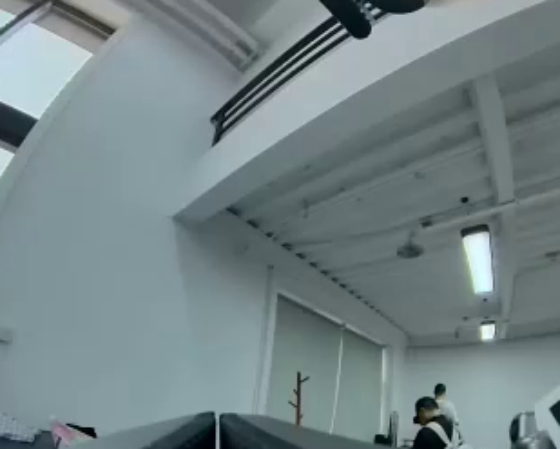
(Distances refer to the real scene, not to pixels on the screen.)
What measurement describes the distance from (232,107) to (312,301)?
93.00 inches

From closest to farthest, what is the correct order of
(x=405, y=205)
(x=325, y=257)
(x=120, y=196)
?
(x=120, y=196)
(x=405, y=205)
(x=325, y=257)

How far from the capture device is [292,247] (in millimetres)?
3058

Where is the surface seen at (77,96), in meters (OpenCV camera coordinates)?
(-1.585, -1.138, 1.810)

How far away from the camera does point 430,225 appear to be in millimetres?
2444

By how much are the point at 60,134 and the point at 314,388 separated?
366.4 centimetres

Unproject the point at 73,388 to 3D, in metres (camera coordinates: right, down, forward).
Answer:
(-1.220, 0.973, 1.145)

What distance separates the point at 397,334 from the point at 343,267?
3.02 m

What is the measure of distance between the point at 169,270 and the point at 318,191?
1.34 m

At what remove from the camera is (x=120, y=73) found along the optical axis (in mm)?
2218

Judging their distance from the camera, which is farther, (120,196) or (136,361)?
(120,196)

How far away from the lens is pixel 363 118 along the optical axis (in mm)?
1352

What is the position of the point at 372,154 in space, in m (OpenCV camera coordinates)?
(0.634, -0.480, 1.907)

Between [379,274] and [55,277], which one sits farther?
[379,274]

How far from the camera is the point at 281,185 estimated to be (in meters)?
2.24

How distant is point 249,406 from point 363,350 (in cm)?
265.5

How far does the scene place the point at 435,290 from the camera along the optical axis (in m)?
3.62

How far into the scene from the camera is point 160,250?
6.443 feet

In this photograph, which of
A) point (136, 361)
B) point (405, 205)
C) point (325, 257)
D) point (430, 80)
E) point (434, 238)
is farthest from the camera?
point (325, 257)

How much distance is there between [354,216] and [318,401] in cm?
228.0

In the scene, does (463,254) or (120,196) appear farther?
(463,254)

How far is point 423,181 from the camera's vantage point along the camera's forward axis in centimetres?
204.8

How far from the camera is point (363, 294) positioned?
3970 millimetres
